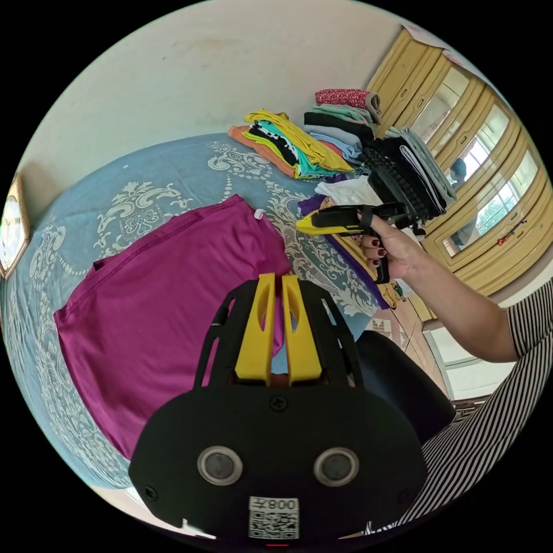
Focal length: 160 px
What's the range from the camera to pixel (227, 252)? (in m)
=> Looks like 0.380 meters.
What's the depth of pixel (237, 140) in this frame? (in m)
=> Depth: 0.659 meters.
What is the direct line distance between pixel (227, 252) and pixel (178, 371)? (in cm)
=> Looks like 28.4 centimeters.
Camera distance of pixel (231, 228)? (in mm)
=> Looks like 407 millimeters.
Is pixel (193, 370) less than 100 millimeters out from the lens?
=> no
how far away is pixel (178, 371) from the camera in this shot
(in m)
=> Estimated at 0.244 meters.
